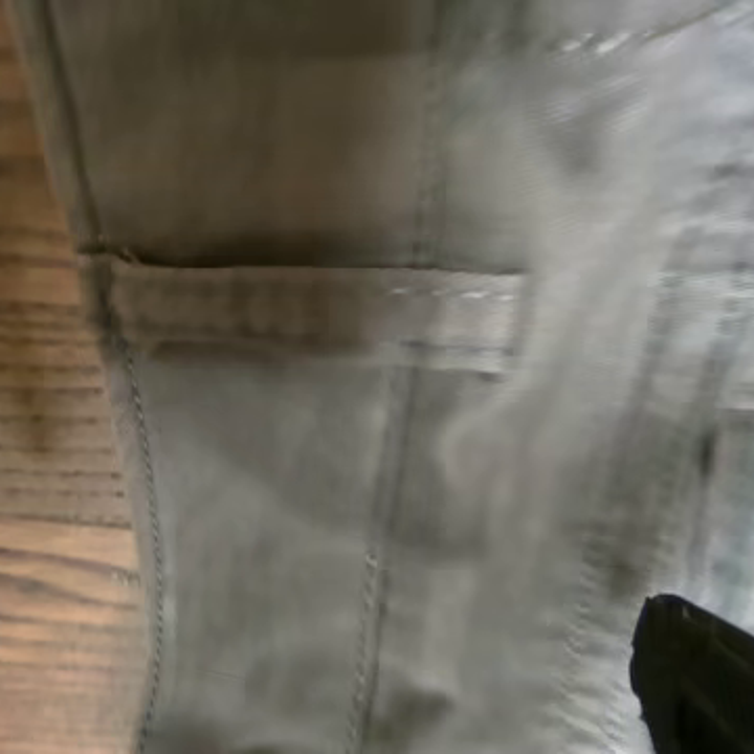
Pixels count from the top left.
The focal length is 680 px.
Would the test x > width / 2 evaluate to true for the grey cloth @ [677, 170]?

Yes.

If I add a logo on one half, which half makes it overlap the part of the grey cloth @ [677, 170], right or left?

Right.

